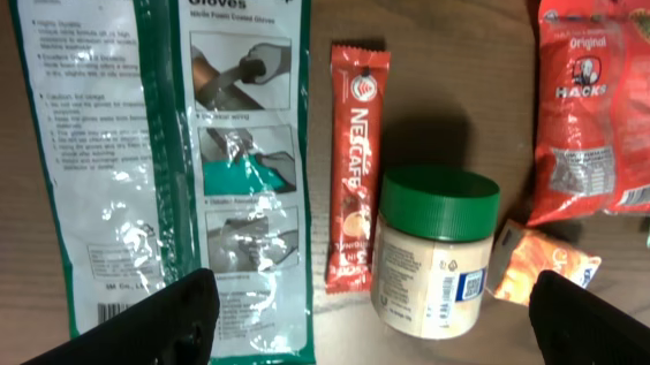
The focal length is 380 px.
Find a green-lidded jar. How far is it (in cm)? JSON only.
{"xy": [439, 204], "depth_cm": 18.3}
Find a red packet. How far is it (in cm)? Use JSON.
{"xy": [360, 66], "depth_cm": 21.0}
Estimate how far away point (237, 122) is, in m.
0.20
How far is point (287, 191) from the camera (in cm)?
21.4
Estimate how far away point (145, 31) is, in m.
0.18
